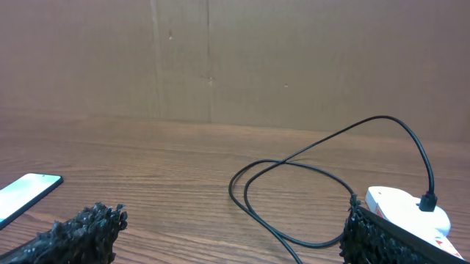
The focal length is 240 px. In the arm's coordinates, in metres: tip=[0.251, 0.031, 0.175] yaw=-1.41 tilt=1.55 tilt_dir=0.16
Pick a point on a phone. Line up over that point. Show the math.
Phone: at (31, 187)
Where the gripper would land: below the picture
Offset right in the picture ≈ -0.332 m
Offset up in the picture ≈ 0.237 m
Picture right, in the arm's axes = (cos(yaw), sin(yaw)) = (cos(-1.41), sin(-1.41)) = (0.160, -0.987)
Picture up, in the arm's axes = (-sin(yaw), cos(yaw)) = (0.987, 0.160)
Move = offset right · picture right + offset up · picture up = -0.332 · (0.160, -0.987) + 0.237 · (0.987, 0.160) = (0.181, 0.366) m
New position = tip + move = (0.251, 0.031) + (0.181, 0.366) = (0.432, 0.397) m
Distance to move = √(0.181² + 0.366²) = 0.408 m
Lined up before moving (within 0.02 m)? 0.408 ≥ 0.02, so no
